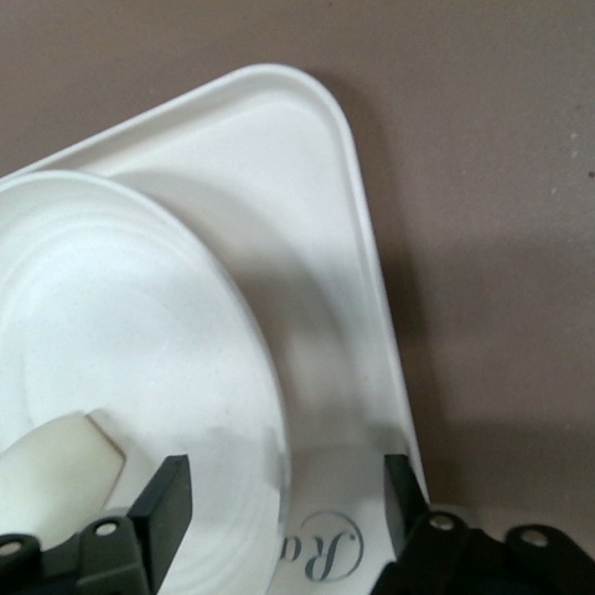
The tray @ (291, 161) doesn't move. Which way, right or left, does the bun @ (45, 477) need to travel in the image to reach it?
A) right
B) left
A)
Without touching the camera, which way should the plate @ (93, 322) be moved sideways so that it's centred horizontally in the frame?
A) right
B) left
A)
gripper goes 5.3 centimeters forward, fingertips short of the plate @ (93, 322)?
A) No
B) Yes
A)
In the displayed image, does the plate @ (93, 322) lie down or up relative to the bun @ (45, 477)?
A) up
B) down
A)
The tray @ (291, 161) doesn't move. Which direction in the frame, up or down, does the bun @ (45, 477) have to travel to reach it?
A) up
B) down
A)
